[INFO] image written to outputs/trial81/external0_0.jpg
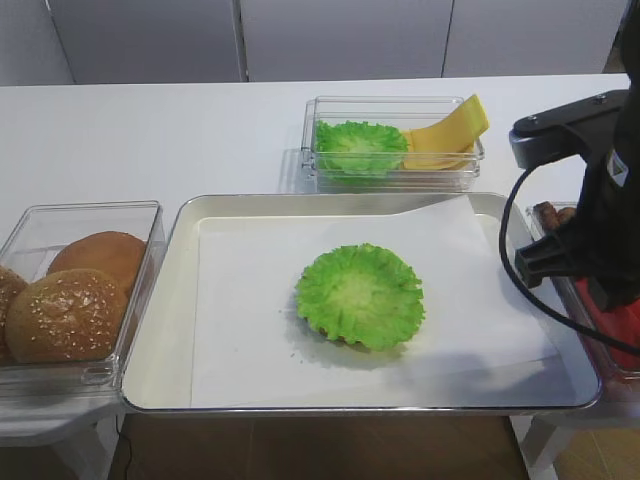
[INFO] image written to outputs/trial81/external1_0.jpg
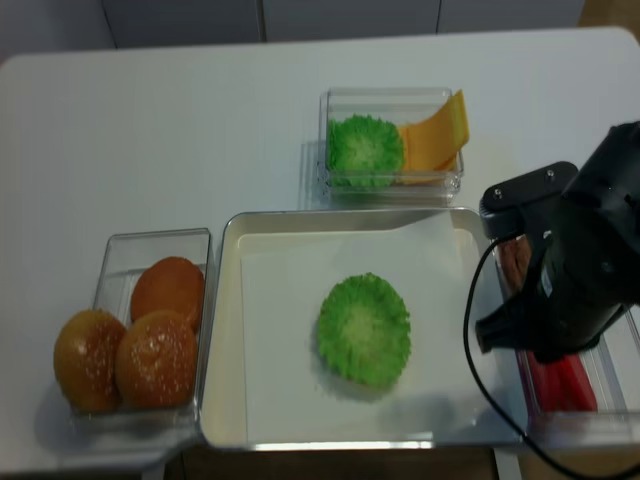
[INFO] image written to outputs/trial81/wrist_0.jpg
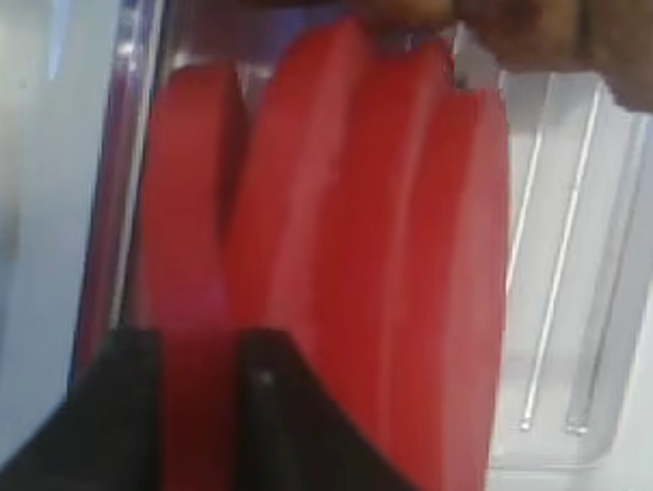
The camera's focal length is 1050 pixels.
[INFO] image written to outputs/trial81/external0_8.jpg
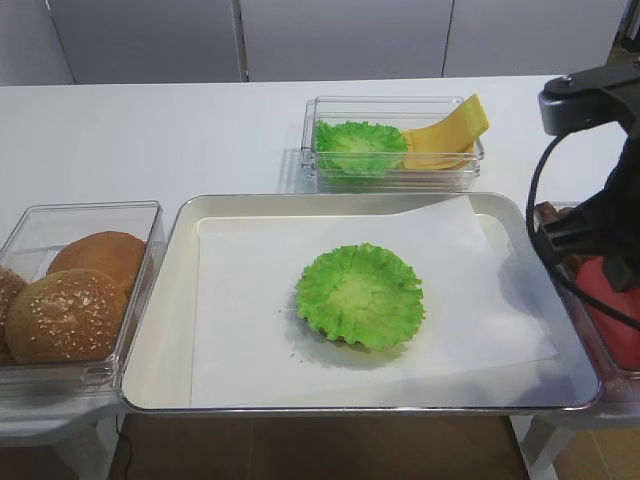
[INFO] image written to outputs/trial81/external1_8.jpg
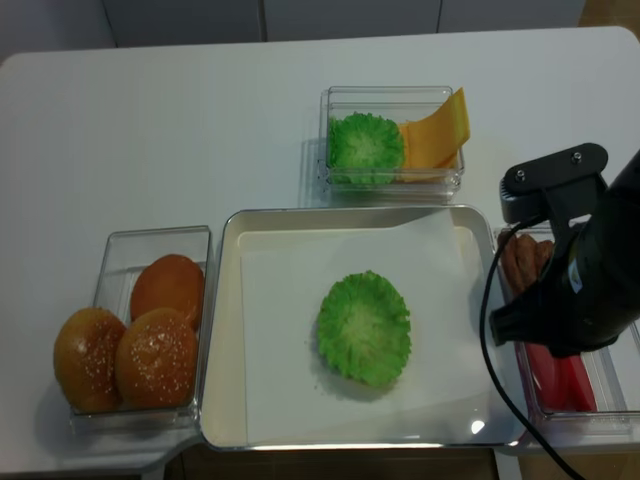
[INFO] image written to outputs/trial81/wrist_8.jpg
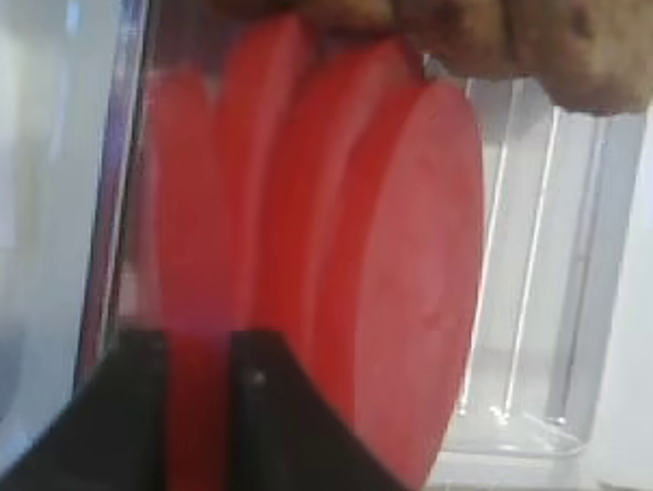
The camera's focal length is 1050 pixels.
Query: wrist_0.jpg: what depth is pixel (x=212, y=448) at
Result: 11.7 centimeters.
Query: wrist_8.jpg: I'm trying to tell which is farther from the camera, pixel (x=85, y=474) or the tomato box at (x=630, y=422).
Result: The tomato box at (x=630, y=422).
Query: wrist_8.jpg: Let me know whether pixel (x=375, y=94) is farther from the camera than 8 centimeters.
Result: Yes.
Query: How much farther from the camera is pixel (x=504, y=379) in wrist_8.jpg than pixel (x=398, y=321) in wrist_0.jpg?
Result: 11.4 centimeters.
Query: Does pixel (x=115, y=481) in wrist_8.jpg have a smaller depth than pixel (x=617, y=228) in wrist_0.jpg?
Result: Yes.
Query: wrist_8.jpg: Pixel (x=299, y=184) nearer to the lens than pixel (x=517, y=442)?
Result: Yes.
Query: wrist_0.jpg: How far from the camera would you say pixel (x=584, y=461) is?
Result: 24.2 centimeters.
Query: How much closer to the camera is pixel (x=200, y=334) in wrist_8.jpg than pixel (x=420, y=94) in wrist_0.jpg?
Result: 2.9 centimeters.
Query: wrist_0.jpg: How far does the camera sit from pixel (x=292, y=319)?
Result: 12.9 centimeters.
